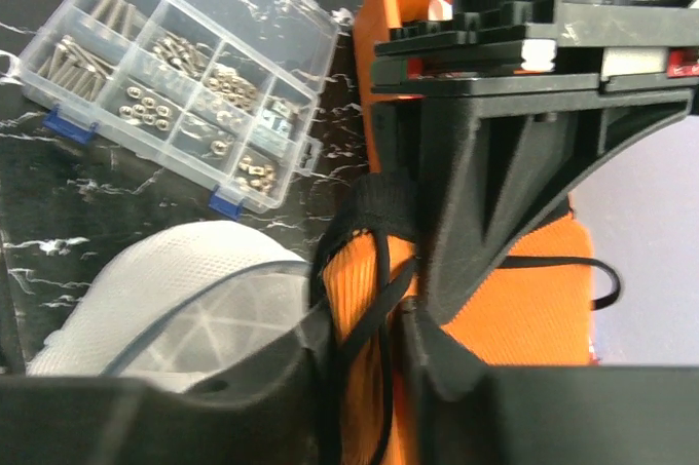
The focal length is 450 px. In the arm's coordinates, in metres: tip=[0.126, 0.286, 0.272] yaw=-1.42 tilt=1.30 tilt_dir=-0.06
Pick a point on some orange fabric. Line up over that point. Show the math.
Orange fabric: pixel (523, 322)
Spot straight below the gripper: (177, 368)
Gap right in the picture ~ 0.067 m
Gap up in the picture ~ -0.001 m
Picture right, in the arm's axes = (cos(yaw), sin(yaw)) = (cos(-1.42), sin(-1.42)) = (0.150, -0.989)
Picture up, in the arm's axes = (-sin(yaw), cos(yaw)) = (0.989, 0.150)
Move = gap right * picture right + gap up * picture up = 0.067 * (0.150, -0.989) + (-0.001) * (0.989, 0.150) = (0.009, -0.066) m
New position = tip + move = (0.126, 0.286) + (0.009, -0.066) = (0.135, 0.220) m
Length of the move = sqrt(0.009**2 + (-0.066)**2) = 0.067 m
Lined up before the move (within 0.02 m)? 0.067 >= 0.02, so no
